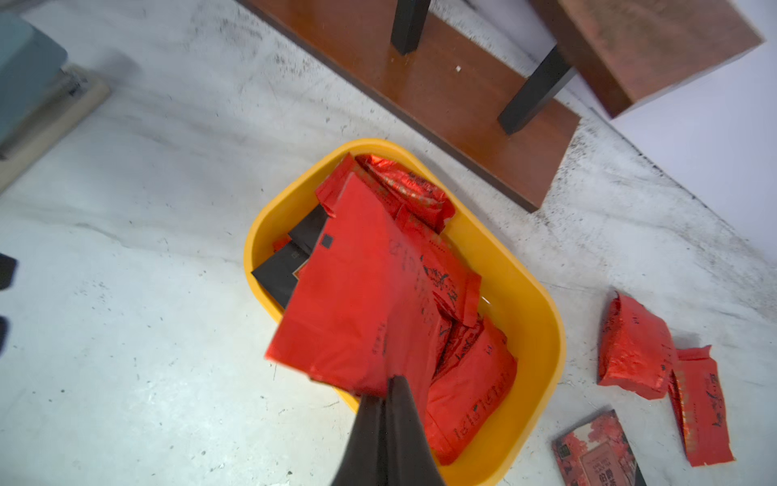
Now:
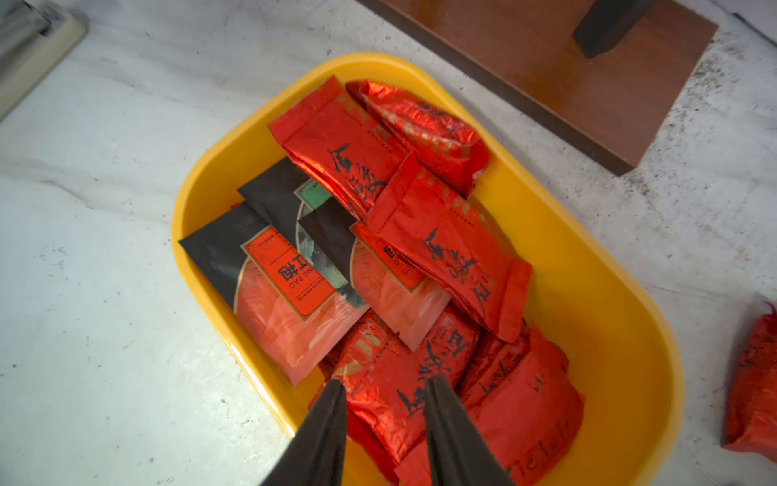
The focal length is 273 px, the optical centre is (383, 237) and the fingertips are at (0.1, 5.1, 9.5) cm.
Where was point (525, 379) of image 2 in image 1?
[482, 347]
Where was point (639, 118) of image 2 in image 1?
[540, 175]
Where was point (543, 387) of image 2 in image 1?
[493, 352]
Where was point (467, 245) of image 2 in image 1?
[441, 265]
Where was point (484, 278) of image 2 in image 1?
[453, 285]
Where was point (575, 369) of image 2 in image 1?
[510, 342]
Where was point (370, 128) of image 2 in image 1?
[375, 189]
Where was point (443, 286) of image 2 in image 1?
[429, 293]
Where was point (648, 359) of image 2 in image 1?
[551, 329]
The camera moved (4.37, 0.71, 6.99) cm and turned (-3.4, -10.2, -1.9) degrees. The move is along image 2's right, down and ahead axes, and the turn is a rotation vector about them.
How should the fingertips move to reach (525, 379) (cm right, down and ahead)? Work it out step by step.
Same point in image 1: (482, 347)
Lens distortion: small
Without the rotation = (482, 347) rotated by (3.4, 10.2, 1.9) degrees = (534, 341)
Parallax in y = 341 - 379 = -38 px
Pixels from centre = 341 - 237 = 104 px
Depth = (focal length * move down - pixels from centre * move ahead) / parallax = (273 * 0.71 - 104 * 6.99) / (-38) = (193.83 - 726.96) / (-38) = -533.13 / (-38) = 14.0 cm
Right of the camera ~ 7.3 cm
Down from the camera ~ 6.8 cm
Offset = (right, down, depth) - fingertips = (7.3, 6.8, 14.0) - (0.1, 5.1, 9.5) = (7.2, 1.7, 4.5) cm
Between the fingers? no
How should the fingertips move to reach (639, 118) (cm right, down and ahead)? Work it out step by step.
Same point in image 1: (540, 175)
Lens distortion: small
Without the rotation = (540, 175) rotated by (3.4, 10.2, 1.9) degrees = (619, 155)
Parallax in y = 155 - 118 = 37 px
Pixels from centre = 155 - 237 = -82 px
Depth = (focal length * move down - pixels from centre * move ahead) / parallax = (273 * 0.71 - (-82) * 6.99) / 37 = (193.83 - (-573.18)) / 37 = 767.01 / 37 = 20.7 cm
Right of the camera ~ 19.5 cm
Down from the camera ~ -8.4 cm
Offset = (right, down, depth) - fingertips = (19.5, -8.4, 20.7) - (0.1, 5.1, 9.5) = (19.4, -13.5, 11.2) cm
Between the fingers? no
